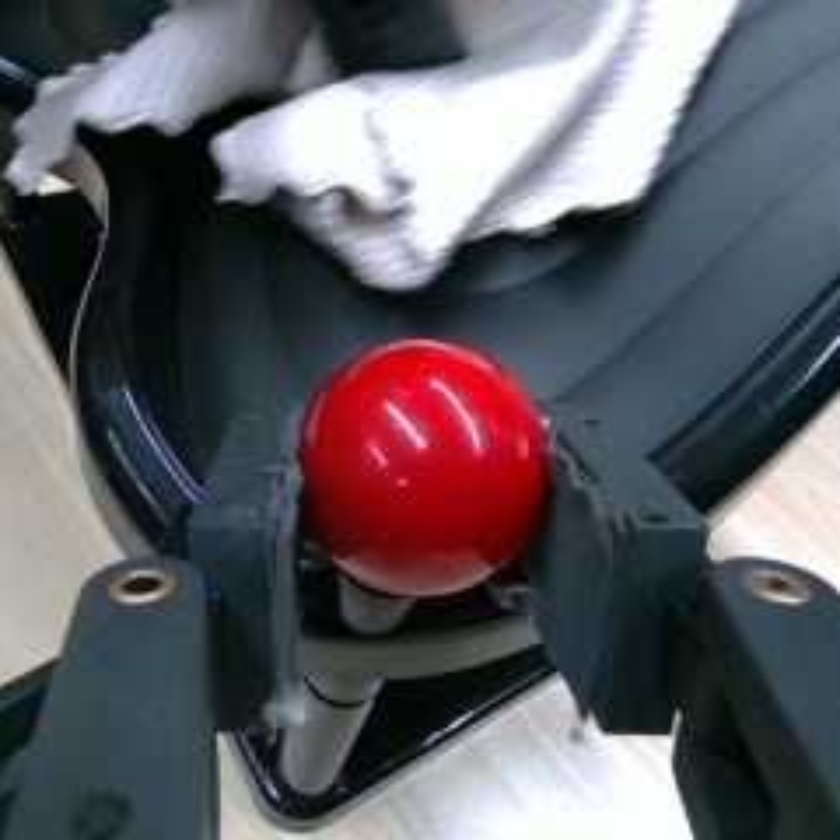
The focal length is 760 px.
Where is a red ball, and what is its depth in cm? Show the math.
Position in the image: (421, 428)
Edge pixels: (423, 341), (423, 593)
Apparent size = 593 - 341 = 252 px
Physical size ≈ 3.0 cm
Distance from the camera = focal length · physical size / apparent size = 760 · 3.0 / 252 = 9.0 cm
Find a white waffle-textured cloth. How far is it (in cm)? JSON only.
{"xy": [414, 162], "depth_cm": 14.3}
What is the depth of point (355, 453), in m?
0.086
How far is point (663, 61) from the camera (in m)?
0.146
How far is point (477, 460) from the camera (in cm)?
8.5
